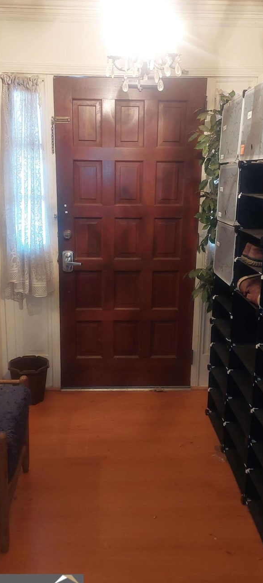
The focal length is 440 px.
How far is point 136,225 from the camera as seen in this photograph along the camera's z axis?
306 centimetres

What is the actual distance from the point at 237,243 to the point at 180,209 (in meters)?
0.86

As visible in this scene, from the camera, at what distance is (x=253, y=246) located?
2168 mm

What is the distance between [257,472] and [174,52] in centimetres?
193

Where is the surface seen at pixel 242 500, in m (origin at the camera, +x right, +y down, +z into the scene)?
(0.55, 1.04, 2.19)

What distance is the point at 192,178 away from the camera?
9.80ft

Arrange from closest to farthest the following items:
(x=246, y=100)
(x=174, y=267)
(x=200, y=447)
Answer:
1. (x=246, y=100)
2. (x=200, y=447)
3. (x=174, y=267)

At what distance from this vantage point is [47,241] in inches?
118

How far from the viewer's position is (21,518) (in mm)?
2083

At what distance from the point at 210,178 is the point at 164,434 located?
1666 millimetres

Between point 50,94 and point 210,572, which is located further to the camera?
point 50,94

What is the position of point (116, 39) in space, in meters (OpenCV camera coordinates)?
(-0.10, -1.62, 2.78)

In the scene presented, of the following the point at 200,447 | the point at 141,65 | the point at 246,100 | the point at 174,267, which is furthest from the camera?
the point at 174,267

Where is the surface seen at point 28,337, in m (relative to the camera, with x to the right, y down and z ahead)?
(-0.76, 0.34, 3.22)

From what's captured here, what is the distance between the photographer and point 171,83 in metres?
2.84

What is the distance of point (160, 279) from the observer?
318 centimetres

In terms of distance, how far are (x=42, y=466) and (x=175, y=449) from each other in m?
0.78

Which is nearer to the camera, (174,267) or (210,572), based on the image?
(210,572)

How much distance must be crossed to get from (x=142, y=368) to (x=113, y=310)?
1.64ft

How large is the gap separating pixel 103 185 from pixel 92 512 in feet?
6.51

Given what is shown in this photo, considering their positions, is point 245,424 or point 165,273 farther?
point 165,273

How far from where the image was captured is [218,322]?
2.71 meters

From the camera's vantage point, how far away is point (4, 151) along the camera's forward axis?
9.28 feet
